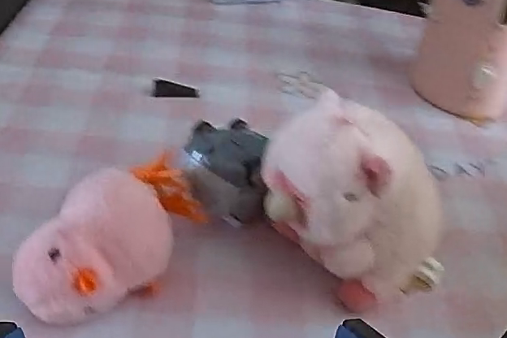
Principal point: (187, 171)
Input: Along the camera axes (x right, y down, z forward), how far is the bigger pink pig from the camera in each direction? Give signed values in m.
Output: (0.069, 0.008, 0.242)
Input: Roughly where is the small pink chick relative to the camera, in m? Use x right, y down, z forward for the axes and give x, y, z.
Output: (-0.038, 0.026, 0.252)
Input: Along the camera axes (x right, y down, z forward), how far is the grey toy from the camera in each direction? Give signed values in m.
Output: (0.019, -0.008, 0.296)
